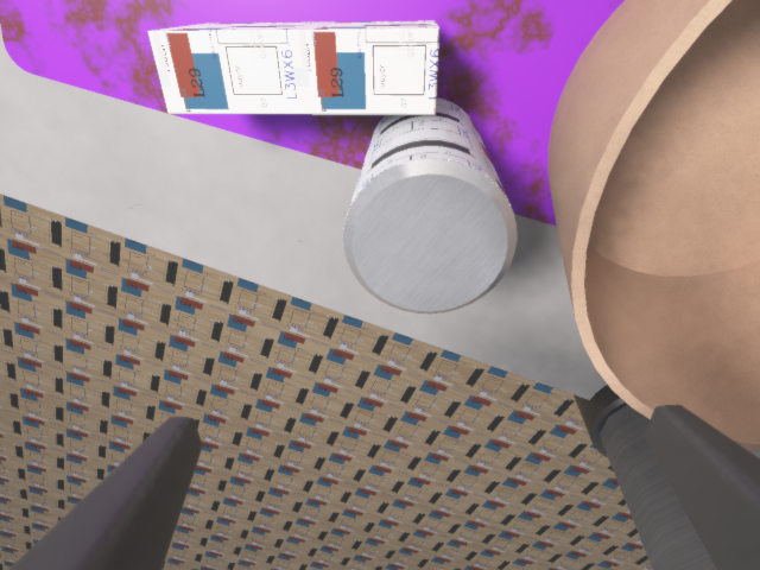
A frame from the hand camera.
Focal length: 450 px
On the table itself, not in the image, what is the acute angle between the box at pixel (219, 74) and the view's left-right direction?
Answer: 1°.
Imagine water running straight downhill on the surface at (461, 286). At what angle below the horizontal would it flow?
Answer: 0°.
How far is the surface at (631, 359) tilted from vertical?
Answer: 9°.
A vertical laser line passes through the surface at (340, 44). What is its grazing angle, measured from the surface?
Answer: 90°.
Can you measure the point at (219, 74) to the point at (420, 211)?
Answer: 4.4 inches.
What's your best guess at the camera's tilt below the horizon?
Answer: 57°.
